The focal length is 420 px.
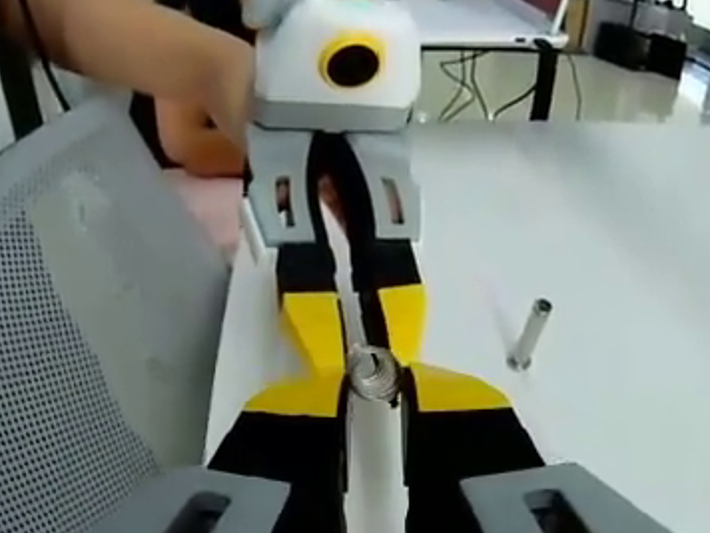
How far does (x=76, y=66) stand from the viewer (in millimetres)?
248

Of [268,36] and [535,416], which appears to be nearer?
[268,36]

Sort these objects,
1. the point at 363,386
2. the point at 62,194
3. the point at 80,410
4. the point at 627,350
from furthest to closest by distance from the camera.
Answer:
the point at 627,350 > the point at 62,194 > the point at 80,410 > the point at 363,386

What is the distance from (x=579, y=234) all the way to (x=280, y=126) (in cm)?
31.9

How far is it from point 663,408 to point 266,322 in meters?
0.292

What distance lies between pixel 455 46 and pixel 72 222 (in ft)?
1.405

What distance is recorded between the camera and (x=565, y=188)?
0.440 meters

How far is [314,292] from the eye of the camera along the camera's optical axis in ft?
0.550

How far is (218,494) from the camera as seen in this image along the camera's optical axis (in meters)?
0.060

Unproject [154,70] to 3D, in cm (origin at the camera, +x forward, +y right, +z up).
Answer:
(24.5, -14.0, 12.8)

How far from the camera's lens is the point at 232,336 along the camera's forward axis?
292 mm

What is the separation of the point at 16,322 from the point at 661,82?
205.23 inches

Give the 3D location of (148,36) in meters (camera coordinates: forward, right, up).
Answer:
(0.233, -0.144, 0.150)

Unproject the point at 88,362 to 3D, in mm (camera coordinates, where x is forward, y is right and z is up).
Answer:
(195, -143, -59)

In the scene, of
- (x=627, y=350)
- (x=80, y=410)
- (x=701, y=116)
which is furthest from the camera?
(x=701, y=116)

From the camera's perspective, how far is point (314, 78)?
0.163m

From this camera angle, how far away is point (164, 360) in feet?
0.815

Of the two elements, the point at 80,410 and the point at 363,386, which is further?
the point at 80,410

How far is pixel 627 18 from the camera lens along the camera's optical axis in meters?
3.418

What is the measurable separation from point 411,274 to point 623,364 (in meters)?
0.201

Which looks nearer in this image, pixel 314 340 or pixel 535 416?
pixel 314 340

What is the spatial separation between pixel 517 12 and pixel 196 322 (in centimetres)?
56.6

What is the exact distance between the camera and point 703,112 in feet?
9.428
